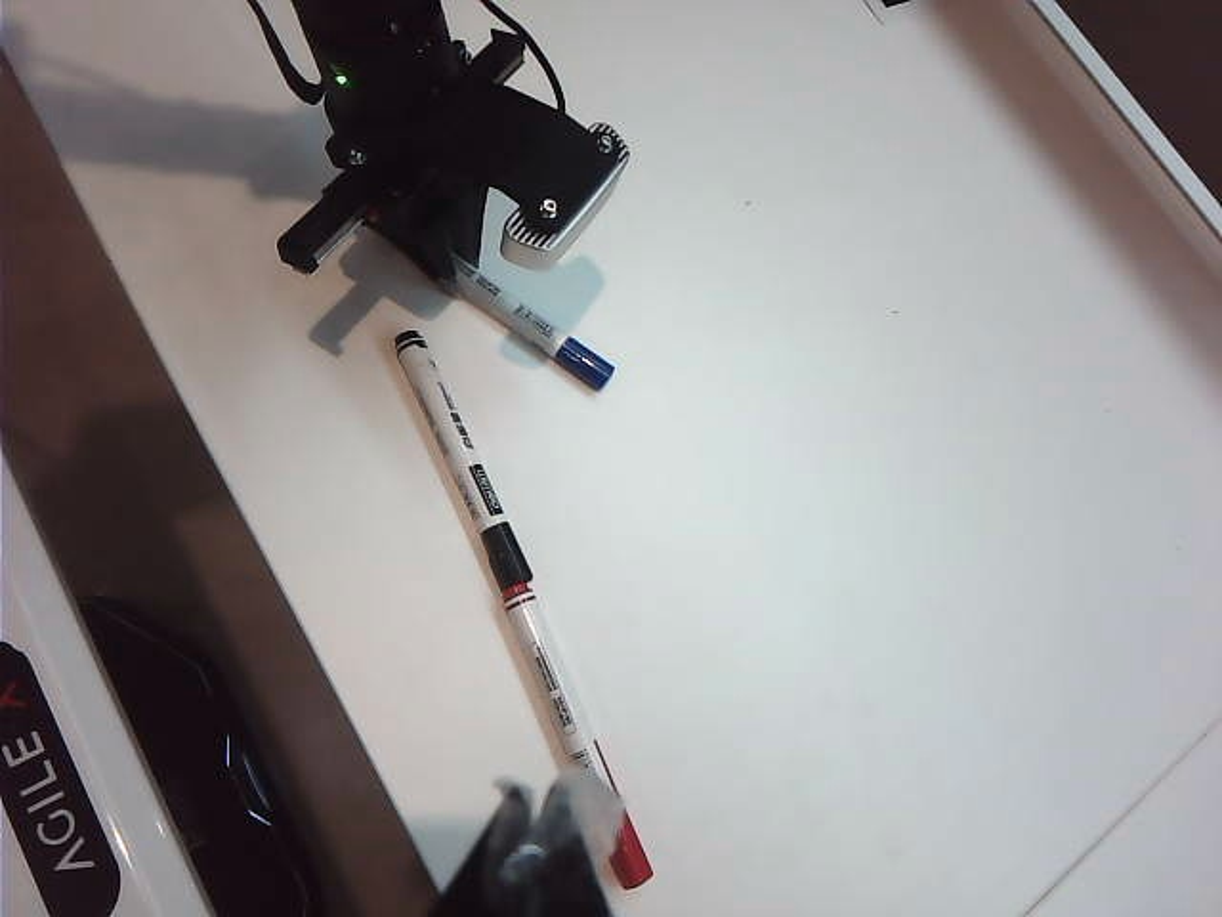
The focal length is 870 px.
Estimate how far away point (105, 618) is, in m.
1.030
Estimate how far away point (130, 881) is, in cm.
34.9
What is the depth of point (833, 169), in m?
0.588
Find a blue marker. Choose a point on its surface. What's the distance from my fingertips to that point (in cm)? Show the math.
Where the fingertips would meet: pixel (540, 794), depth: about 9.6 cm
Blue marker: pixel (478, 287), depth: about 47.0 cm
Forward = object depth - fingertip depth = 47.0 - 9.6 = 37.4 cm
Right of the fingertips: about -6.9 cm
Down from the fingertips: about -12.8 cm
Total distance = sqrt(forward^2 + right^2 + down^2) = sqrt(37.4^2 + (-6.9)^2 + (-12.8)^2) = 40.1 cm
